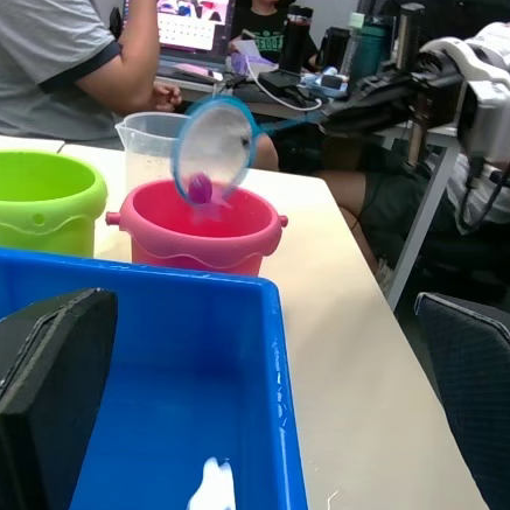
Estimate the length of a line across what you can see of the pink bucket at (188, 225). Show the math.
Actual size ≈ 12.5 cm
Edge pixels: (106, 217), (280, 235)
Apparent size = √((280 − 106)² + (235 − 217)²) = 175 px
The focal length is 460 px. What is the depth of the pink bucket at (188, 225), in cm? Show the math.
Distance = focal length × actual size ÷ apparent size = 460 × 12.5 ÷ 175 = 32.9 cm
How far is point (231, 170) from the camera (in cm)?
34.5
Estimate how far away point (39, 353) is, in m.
0.06
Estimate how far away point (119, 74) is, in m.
0.87
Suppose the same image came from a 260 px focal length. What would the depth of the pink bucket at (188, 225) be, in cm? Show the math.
Distance = focal length × actual size ÷ apparent size = 260 × 12.5 ÷ 175 = 18.6 cm
